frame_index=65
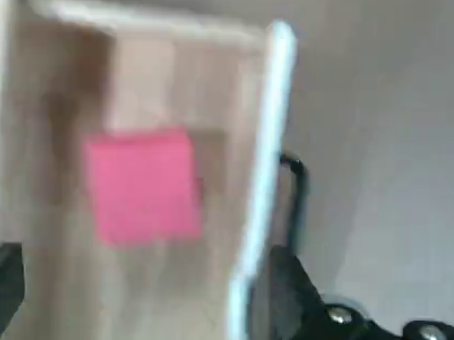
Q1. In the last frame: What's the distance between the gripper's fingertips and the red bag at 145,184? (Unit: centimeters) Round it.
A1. 11 centimetres

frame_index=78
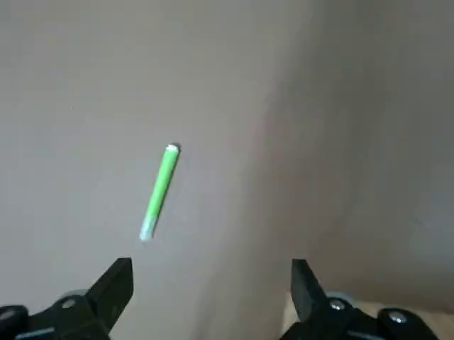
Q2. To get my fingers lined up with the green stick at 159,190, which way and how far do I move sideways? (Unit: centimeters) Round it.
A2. 8 centimetres left

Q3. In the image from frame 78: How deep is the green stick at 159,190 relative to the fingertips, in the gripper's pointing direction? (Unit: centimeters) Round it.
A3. 18 centimetres

